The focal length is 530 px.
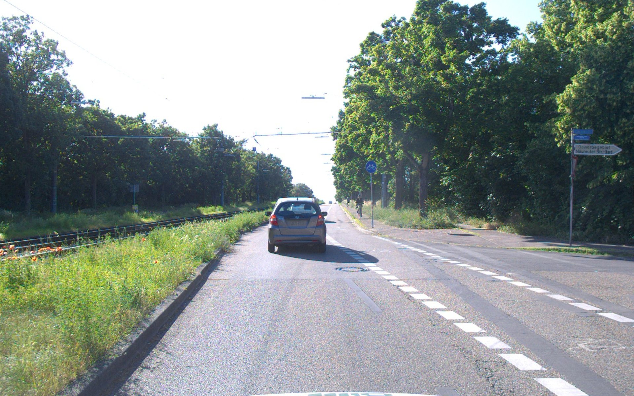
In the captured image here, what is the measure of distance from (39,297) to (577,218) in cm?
1910

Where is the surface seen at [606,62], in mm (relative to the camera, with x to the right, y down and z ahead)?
(10030, -4471, 18838)

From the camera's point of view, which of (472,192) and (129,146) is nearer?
(472,192)

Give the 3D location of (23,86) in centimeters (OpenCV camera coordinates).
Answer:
(-2403, -829, 4291)

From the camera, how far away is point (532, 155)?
21188mm

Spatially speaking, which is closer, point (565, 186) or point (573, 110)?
point (573, 110)

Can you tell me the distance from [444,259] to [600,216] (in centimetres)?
917

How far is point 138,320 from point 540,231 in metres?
18.5

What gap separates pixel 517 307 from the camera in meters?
7.52

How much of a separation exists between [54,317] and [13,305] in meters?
1.01

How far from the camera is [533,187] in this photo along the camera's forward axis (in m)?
23.6

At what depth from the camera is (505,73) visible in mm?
24918

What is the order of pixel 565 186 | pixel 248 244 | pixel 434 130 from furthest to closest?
pixel 434 130 → pixel 565 186 → pixel 248 244

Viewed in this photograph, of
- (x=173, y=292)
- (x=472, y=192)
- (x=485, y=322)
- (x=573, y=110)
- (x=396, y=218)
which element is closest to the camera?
(x=485, y=322)

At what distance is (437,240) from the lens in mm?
20024

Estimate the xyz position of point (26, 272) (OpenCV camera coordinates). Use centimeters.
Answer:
(-423, 106, 762)

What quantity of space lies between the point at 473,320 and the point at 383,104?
1817 centimetres

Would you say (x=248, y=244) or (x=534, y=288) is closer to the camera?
(x=534, y=288)

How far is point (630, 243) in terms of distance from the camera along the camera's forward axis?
17550 millimetres

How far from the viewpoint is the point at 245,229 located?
78.1 ft

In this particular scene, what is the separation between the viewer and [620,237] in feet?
59.6

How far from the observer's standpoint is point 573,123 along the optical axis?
18.7 meters

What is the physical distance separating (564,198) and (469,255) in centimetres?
866
